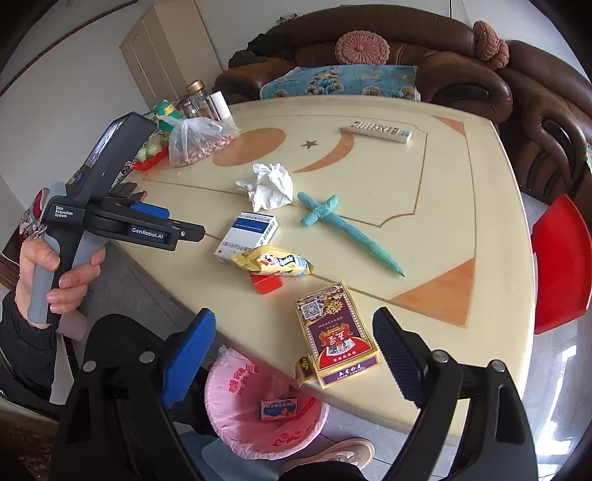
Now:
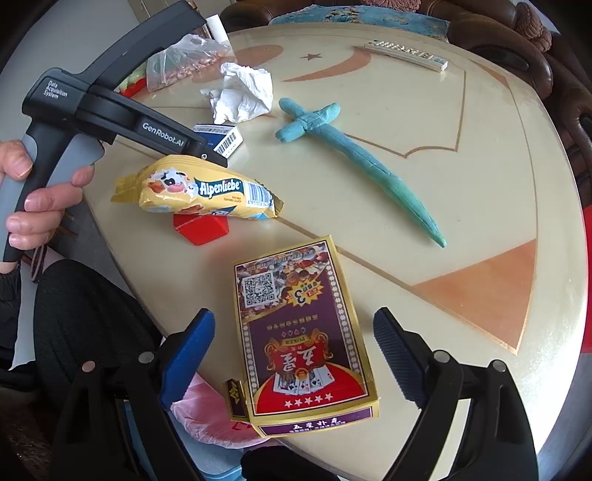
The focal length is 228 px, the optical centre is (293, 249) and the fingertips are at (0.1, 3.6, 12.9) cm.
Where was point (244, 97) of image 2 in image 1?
[273, 192]
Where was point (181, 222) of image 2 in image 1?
[258, 280]
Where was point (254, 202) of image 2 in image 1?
[300, 266]
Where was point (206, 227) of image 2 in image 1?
[271, 283]
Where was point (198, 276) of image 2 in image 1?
[268, 310]
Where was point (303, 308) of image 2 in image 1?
[335, 315]
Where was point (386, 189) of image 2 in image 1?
[369, 251]
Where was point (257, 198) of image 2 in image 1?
[300, 264]
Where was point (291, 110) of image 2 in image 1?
[307, 202]
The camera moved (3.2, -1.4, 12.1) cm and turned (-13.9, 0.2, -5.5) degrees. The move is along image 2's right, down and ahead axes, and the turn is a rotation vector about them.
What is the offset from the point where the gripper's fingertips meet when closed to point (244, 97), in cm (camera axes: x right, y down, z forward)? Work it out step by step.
Match in image 1: (273, 192)
Lens distortion: too large to triangulate
Depth: about 19.6 cm
Right of the camera: about -5.1 cm
Down from the camera: about -15.9 cm
From the fingertips = (right, down, depth) - fingertips = (-5.1, -15.9, 19.6) - (0.1, 3.6, 12.9) = (-5.2, -19.5, 6.7) cm
Would the fingertips close on that exact spot? no
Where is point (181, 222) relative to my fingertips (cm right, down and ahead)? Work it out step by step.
Match in image 1: (258, 280)
Lens distortion: too large to triangulate
Depth: about 13.5 cm
Right of the camera: about -7.3 cm
Down from the camera: about -1.8 cm
From the fingertips = (right, down, depth) - fingertips = (-7.3, -1.8, 13.5) - (0.1, 3.6, 12.9) = (-7.4, -5.4, 0.6) cm
Would the fingertips close on that exact spot? no
